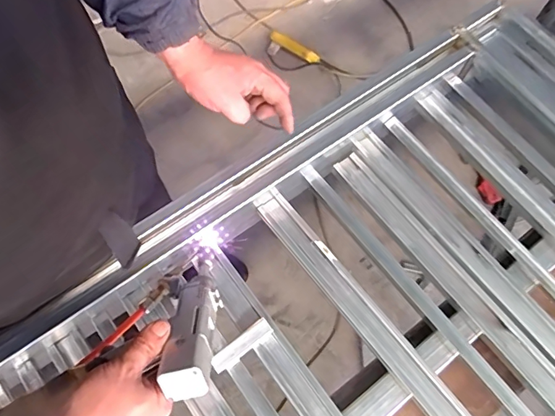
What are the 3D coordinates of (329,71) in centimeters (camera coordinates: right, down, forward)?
(17.3, -46.0, 161.1)

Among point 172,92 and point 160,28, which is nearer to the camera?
point 160,28

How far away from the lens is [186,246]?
63.0 cm

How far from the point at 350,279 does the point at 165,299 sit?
23.8 centimetres

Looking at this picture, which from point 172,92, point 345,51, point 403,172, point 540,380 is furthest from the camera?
point 345,51

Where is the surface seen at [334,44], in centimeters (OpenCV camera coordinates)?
(20.5, -59.2, 173.9)

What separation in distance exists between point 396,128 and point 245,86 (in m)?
0.27

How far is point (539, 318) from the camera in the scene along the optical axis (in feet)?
2.02

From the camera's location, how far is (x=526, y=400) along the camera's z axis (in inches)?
23.08

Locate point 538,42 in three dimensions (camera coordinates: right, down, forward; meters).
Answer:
(0.407, -0.258, 0.747)

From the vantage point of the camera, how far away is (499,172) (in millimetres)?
702

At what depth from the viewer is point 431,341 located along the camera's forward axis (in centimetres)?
61.2

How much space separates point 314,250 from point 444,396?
0.24m

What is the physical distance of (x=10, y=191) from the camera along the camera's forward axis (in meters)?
0.27

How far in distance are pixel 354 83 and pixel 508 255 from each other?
115.8cm

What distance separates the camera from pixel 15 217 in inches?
11.21

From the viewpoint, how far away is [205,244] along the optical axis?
2.082ft

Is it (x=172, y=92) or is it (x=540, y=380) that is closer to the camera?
(x=540, y=380)

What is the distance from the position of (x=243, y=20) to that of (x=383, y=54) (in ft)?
1.69

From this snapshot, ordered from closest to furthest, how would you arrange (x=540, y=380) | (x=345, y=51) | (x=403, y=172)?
(x=540, y=380) → (x=403, y=172) → (x=345, y=51)

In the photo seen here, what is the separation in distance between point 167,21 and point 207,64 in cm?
6.1

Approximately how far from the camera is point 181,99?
4.925ft

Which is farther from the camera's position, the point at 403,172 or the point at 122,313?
the point at 403,172
